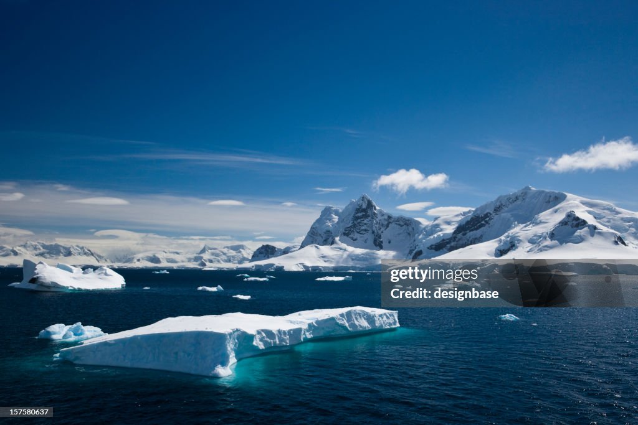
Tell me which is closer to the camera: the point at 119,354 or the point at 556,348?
the point at 119,354

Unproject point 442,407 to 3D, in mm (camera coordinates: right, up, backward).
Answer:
(7610, -12099, -26141)

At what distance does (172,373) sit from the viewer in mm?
31938

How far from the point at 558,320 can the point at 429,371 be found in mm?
41212

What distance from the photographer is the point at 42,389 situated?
2792cm

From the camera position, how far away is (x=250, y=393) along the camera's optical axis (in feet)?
92.5

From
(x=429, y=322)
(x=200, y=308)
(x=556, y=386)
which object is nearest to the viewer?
(x=556, y=386)

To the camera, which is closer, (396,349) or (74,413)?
(74,413)

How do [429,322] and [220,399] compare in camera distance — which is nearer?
[220,399]

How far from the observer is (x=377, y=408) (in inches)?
1022

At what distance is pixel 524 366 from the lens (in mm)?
36125

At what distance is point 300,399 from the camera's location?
27.4 meters

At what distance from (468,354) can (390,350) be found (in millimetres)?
7471

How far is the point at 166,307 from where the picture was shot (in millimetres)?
74750

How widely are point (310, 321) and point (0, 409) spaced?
92.3 feet

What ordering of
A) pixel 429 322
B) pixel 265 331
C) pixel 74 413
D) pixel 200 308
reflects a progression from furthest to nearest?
pixel 200 308, pixel 429 322, pixel 265 331, pixel 74 413

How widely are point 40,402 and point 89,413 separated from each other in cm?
418

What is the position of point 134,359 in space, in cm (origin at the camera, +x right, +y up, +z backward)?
(-1448, -1162, -3325)

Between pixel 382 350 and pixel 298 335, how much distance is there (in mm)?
8707

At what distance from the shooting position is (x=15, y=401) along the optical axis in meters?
26.0

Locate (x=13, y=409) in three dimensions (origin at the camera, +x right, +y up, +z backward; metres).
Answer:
(-17.93, -11.59, -24.80)

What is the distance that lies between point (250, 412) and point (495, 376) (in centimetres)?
1963

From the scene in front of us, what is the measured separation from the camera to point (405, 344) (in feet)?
150
